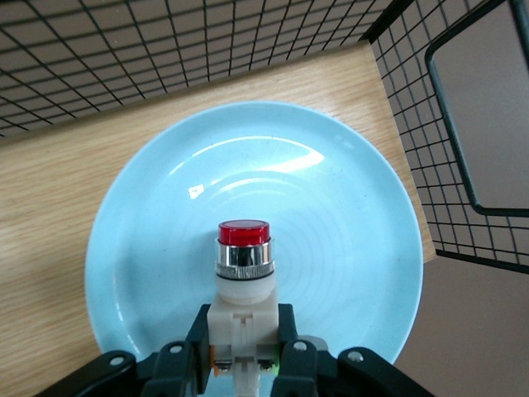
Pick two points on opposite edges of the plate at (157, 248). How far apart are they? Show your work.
Real size ≈ 18.8 cm
Edges: (92, 230), (419, 233)
Apparent size = √((419 - 92)² + (233 - 230)²) = 327 px
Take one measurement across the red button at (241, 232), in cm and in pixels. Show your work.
Real size ≈ 2.3 cm
Edges: (218, 232), (269, 232)
Apparent size = 269 - 218 = 51 px
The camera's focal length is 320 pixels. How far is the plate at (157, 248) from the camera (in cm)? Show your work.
Distance from the camera = focal length × real size / apparent size = 320 × 18.8 / 327 = 18.4 cm
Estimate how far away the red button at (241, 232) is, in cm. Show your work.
Distance from the camera = focal length × real size / apparent size = 320 × 2.3 / 51 = 14.4 cm
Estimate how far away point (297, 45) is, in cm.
18.9
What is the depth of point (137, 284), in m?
0.18
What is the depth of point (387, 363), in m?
0.10
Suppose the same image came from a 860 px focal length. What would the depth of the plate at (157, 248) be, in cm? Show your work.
Distance from the camera = focal length × real size / apparent size = 860 × 18.8 / 327 = 49.4 cm
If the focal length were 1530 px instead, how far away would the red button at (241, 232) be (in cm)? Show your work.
Distance from the camera = focal length × real size / apparent size = 1530 × 2.3 / 51 = 69.0 cm
